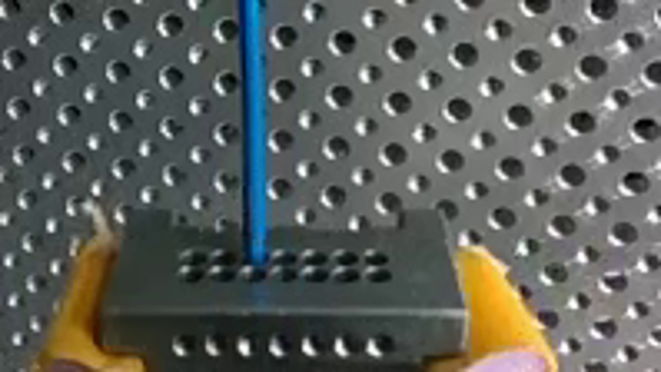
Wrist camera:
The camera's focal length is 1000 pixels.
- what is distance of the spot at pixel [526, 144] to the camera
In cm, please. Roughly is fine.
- 34 centimeters
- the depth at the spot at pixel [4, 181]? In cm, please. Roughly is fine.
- 39 centimeters
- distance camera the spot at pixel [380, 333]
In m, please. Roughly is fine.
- 0.11 meters
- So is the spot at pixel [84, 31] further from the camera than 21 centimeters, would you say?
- yes
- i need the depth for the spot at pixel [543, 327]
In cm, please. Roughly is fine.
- 38 centimeters
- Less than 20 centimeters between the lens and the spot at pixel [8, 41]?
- no
